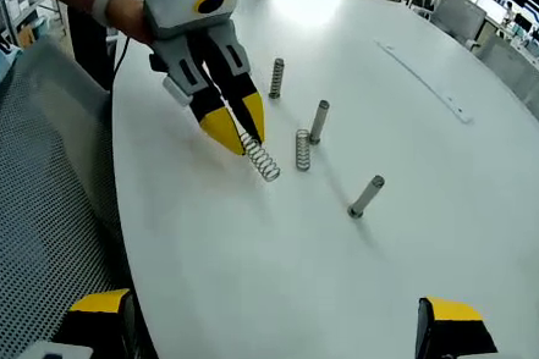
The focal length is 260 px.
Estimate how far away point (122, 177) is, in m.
0.25
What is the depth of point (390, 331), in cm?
19.1
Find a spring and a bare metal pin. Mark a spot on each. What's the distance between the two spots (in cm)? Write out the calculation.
Spring: pixel (259, 156), depth ≈ 23.4 cm
Bare metal pin: pixel (357, 209), depth ≈ 25.0 cm
Difference across the image ≈ 11.0 cm
Depth difference = 25.0 - 23.4 = 1.6 cm
Total distance = sqrt(difference across the image^2 + depth difference^2) = sqrt(11.0^2 + 1.6^2) = 11.1 cm
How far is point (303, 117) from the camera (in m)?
0.34
